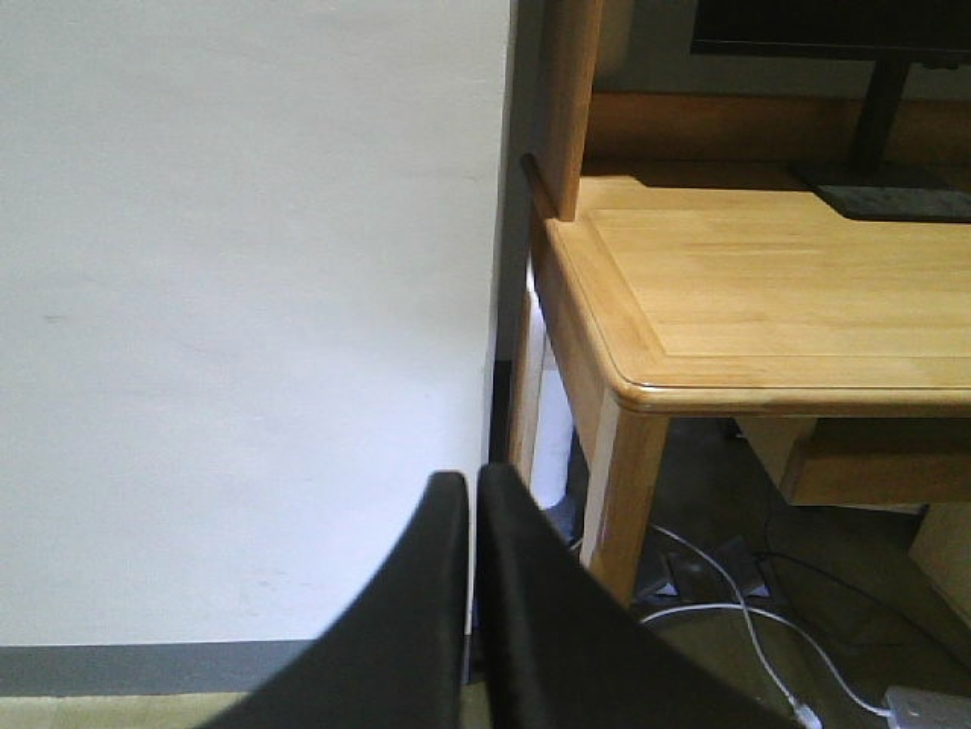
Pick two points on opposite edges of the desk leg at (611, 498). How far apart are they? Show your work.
Physical size ≈ 5.2 cm
Endpoints: (587, 493), (649, 506)
Apparent size = √((649 − 587)² + (506 − 493)²) = 63 px
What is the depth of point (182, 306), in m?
0.764
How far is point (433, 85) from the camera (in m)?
0.676
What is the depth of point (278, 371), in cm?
81.0
